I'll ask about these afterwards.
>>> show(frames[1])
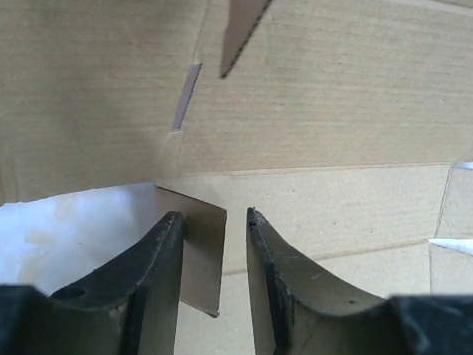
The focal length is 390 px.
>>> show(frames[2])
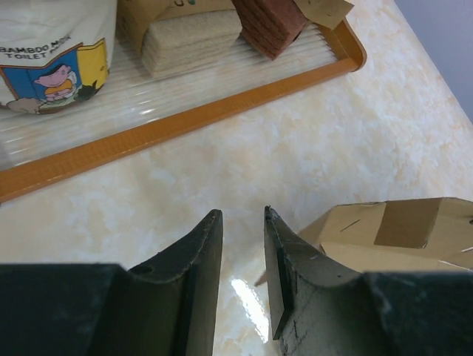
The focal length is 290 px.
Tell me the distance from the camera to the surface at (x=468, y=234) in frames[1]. ~10.4 inches
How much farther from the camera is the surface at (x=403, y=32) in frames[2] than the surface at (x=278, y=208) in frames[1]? 15.7 inches
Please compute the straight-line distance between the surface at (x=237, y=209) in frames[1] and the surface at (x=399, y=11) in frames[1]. ~4.3 inches
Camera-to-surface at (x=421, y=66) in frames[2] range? ~23.1 inches
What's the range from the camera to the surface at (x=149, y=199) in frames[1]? ~6.9 inches
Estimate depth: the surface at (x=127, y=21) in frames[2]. ~10.3 inches
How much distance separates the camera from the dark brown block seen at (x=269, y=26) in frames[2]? ~13.0 inches
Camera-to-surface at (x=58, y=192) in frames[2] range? ~9.3 inches
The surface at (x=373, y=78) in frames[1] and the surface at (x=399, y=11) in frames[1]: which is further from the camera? The surface at (x=373, y=78) in frames[1]
